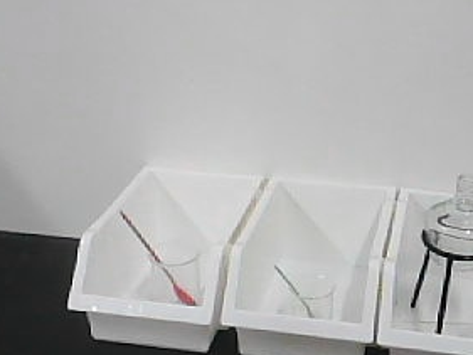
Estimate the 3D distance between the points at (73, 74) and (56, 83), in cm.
2.8
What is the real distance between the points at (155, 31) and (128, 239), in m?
0.24
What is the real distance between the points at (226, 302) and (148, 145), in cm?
26.8
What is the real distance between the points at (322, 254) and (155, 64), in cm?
30.6
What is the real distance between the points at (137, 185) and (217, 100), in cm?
14.6
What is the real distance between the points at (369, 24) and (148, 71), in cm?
26.9
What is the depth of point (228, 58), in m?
0.96
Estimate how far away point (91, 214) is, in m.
1.08
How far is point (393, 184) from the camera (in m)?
0.98
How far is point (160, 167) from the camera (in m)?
1.03
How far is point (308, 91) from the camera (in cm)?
95.9
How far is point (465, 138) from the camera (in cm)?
94.3
